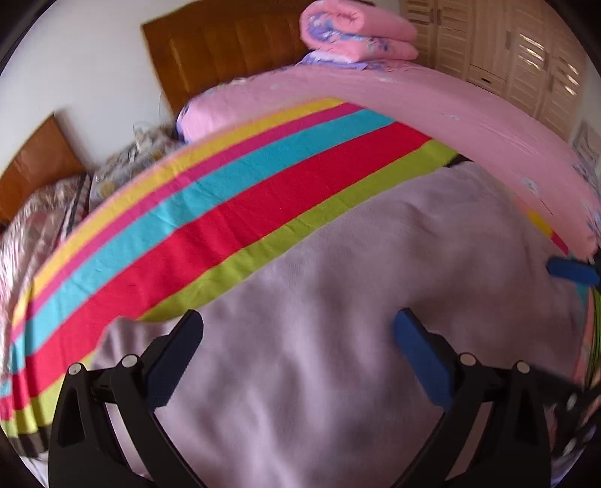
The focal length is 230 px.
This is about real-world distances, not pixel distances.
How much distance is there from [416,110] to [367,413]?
771 millimetres

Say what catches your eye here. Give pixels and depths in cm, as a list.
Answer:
- pink mattress [432, 112]: 56.1 cm
- pants [338, 338]: 12.0 cm

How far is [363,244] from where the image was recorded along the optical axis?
0.490ft

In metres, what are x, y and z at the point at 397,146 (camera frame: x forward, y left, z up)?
(0.261, -0.129, 0.132)

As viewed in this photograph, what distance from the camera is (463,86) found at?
84.3cm

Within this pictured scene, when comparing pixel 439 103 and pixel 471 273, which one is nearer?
pixel 471 273

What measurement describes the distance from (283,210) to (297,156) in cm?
8.7

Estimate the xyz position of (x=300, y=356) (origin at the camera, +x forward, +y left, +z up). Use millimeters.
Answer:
(118, -1, -60)

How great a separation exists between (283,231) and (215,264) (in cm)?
6.4

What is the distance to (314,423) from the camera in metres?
0.095

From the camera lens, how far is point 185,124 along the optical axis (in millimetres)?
837

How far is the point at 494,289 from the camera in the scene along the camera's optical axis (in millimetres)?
114

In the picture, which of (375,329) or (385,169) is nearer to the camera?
(375,329)

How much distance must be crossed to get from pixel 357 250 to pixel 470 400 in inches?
4.50

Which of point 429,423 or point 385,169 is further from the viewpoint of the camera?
point 385,169

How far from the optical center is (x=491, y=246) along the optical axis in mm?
127

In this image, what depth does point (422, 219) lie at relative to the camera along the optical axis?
5.95 inches

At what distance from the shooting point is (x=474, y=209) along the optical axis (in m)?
0.150
